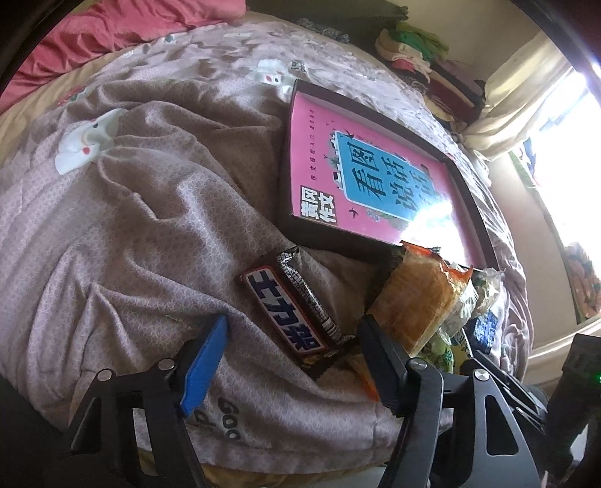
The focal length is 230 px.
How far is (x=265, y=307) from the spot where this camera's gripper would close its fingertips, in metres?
0.021

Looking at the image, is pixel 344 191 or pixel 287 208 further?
pixel 344 191

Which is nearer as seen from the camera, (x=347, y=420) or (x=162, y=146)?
(x=347, y=420)

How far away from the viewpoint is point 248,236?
129 millimetres

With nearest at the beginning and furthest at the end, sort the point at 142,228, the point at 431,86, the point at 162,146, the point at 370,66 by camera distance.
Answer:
the point at 142,228, the point at 162,146, the point at 370,66, the point at 431,86

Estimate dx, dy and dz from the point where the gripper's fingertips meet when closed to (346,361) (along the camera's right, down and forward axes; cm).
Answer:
(3.2, 3.0, 0.1)

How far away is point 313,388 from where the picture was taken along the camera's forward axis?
0.117 m

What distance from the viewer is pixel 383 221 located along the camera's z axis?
20.4cm

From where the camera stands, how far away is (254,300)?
12.5cm

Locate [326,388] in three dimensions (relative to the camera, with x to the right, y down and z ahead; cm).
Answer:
(1.8, 7.8, 12.2)

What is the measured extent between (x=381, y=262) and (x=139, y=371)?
6.68 inches

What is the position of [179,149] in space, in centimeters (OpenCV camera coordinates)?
(-9.4, -8.6, 15.6)

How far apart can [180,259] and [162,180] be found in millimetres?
55

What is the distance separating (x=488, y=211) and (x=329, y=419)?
1.609ft

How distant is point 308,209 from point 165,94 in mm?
176

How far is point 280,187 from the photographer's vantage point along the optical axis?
160mm

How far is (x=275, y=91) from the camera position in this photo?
0.748 feet

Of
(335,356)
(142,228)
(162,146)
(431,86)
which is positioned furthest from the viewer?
(431,86)

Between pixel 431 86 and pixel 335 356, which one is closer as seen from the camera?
pixel 335 356

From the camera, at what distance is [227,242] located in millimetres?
125

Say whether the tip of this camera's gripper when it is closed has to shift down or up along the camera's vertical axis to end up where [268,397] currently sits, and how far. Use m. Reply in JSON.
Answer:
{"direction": "down", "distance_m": 0.037}

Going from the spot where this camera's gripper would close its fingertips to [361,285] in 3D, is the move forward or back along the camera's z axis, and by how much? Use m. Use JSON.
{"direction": "forward", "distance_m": 0.033}

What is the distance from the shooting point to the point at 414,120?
1.553 ft

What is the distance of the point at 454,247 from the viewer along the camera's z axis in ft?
0.787

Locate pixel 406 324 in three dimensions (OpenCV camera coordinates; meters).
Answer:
(0.061, 0.037, 0.113)

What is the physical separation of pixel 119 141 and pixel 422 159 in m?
0.401

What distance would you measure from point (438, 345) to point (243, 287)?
14.3cm
